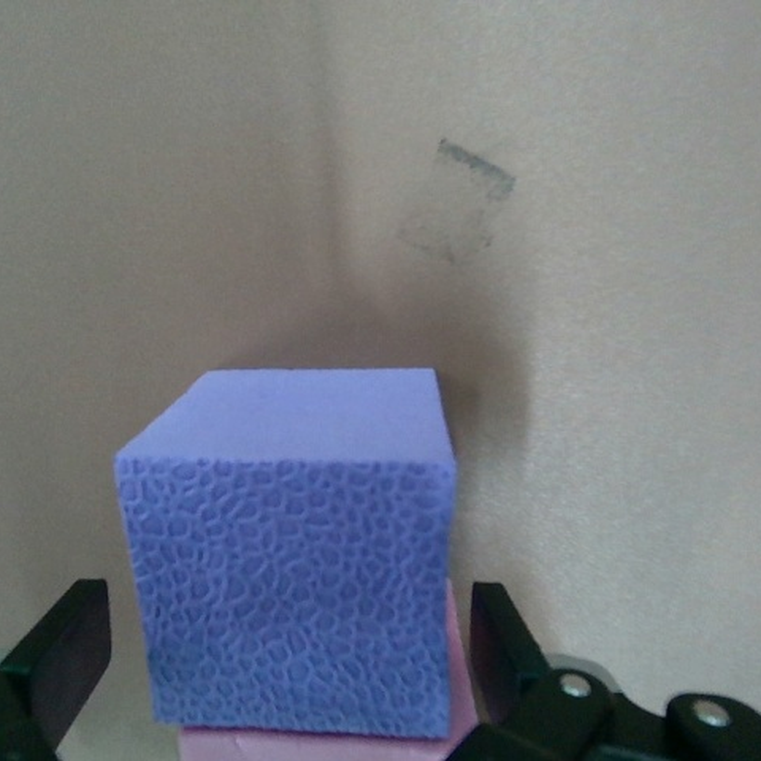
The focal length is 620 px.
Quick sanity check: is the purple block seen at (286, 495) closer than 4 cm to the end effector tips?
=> nope
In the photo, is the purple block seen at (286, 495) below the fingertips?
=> nope
